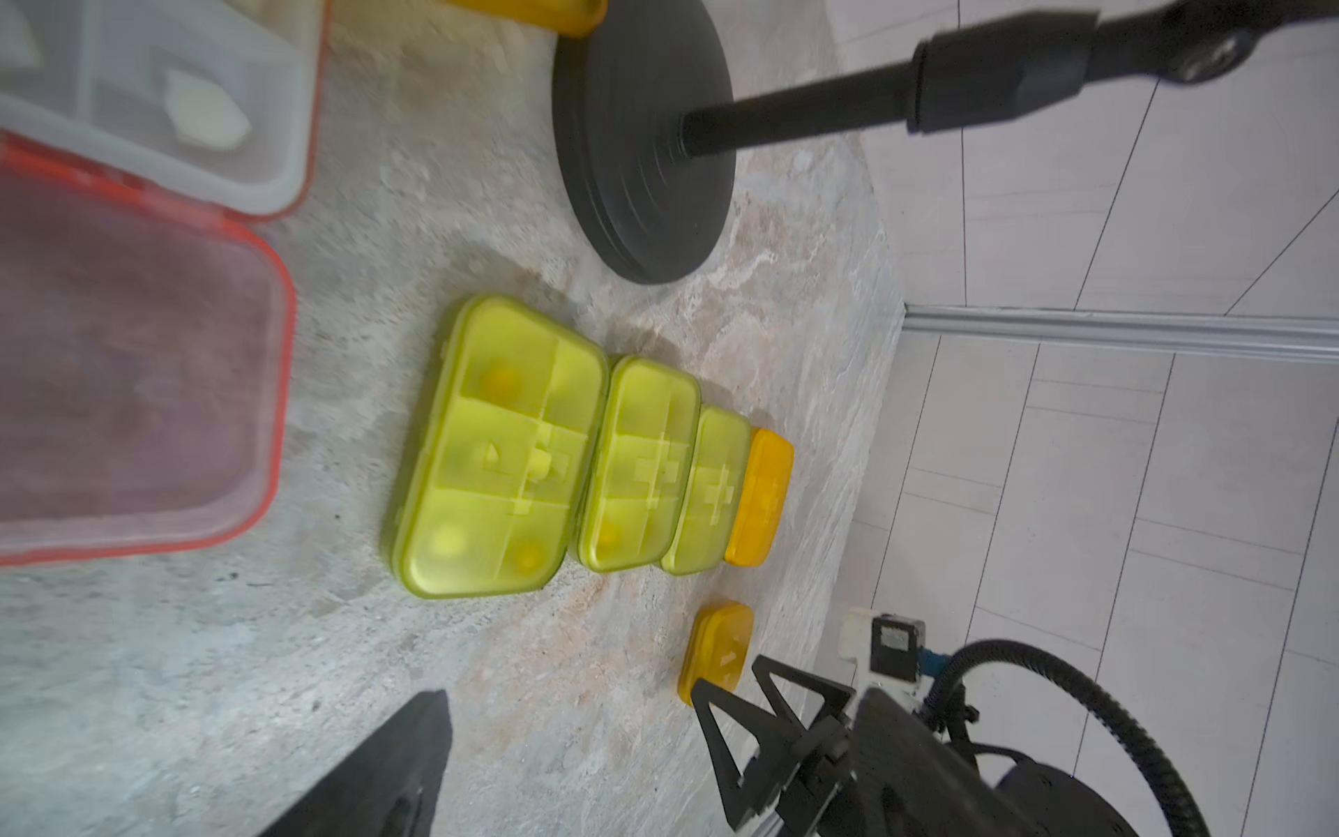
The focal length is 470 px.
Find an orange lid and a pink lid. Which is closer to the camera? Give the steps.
Orange lid: at (774, 451), depth ~ 33.8 cm
Pink lid: at (146, 298), depth ~ 10.0 cm
Compare the depths: 10.0 < 33.8
Answer: pink lid
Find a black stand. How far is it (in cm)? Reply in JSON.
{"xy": [653, 129], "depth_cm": 18.5}
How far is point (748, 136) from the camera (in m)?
0.18
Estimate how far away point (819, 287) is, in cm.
39.8
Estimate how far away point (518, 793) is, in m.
0.23
